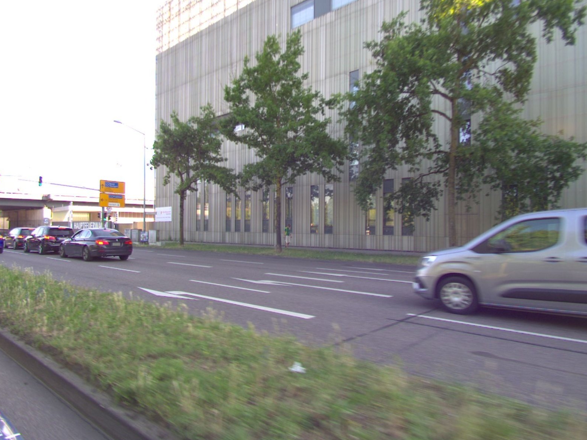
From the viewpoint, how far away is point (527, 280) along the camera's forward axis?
5.83 metres

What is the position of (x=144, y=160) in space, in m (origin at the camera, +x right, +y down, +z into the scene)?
(-12.97, -5.04, 31.81)

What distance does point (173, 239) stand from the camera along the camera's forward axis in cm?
4067

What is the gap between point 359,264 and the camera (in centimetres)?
1699

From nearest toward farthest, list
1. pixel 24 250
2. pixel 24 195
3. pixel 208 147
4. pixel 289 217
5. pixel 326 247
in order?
pixel 24 250 < pixel 208 147 < pixel 326 247 < pixel 289 217 < pixel 24 195

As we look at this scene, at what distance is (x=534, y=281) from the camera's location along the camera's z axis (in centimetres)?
578

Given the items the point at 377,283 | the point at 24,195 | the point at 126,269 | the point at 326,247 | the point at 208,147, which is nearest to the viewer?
the point at 377,283

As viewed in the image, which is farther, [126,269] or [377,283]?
[126,269]

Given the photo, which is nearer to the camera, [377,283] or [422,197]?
[377,283]

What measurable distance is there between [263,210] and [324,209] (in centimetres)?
640

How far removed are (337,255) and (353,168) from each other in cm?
756

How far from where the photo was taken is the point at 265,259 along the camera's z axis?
809 inches

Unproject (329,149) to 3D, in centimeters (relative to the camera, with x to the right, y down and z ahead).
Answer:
(188, -361, 1982)

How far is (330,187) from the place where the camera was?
2794 centimetres

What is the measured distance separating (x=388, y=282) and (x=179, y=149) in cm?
2039

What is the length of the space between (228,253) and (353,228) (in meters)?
9.16

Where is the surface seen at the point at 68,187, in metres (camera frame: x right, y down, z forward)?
(-20.69, -2.91, 33.27)

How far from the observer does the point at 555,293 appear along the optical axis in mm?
5569

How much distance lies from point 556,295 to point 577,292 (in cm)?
25

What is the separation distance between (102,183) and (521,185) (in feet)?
112

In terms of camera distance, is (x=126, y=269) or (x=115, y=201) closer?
(x=126, y=269)

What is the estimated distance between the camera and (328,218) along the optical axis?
2810 cm

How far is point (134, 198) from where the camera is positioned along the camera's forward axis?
252ft
